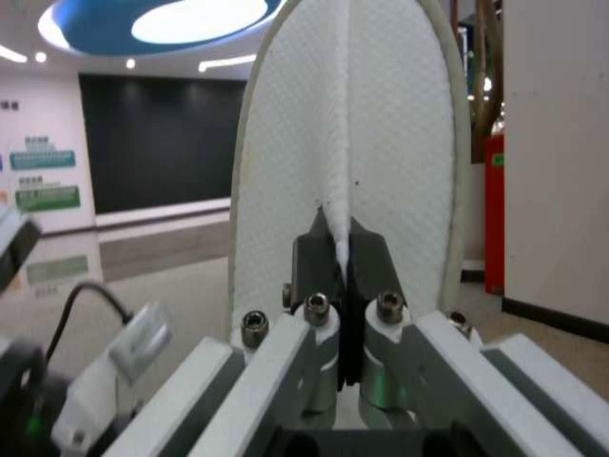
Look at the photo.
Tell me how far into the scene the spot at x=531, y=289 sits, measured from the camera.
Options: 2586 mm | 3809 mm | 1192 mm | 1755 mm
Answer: 1192 mm
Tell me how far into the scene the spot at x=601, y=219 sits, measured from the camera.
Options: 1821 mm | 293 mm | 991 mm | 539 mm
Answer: 991 mm
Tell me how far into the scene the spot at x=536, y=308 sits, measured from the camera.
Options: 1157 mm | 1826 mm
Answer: 1157 mm
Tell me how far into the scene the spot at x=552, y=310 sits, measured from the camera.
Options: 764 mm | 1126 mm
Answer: 1126 mm
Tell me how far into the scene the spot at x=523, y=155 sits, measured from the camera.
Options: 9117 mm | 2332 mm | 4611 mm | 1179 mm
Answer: 1179 mm
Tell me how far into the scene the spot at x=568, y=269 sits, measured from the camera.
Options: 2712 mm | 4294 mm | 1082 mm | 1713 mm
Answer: 1082 mm
